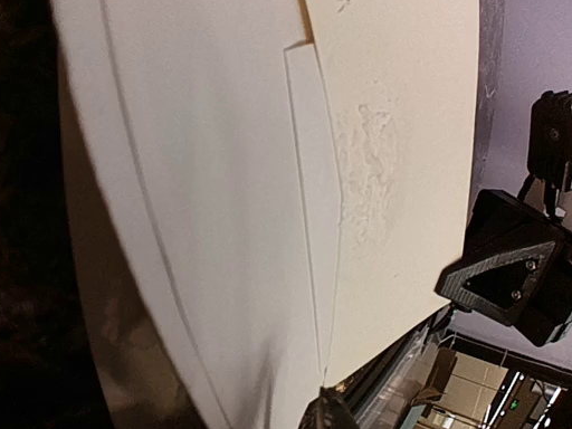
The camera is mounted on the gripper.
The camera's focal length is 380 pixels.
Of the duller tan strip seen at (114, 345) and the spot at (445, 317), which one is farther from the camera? the spot at (445, 317)
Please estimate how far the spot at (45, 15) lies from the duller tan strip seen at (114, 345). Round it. around 6 centimetres
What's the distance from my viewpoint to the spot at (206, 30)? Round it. around 6 centimetres
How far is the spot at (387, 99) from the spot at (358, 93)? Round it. around 1 centimetre
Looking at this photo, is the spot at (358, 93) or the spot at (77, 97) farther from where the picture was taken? the spot at (358, 93)
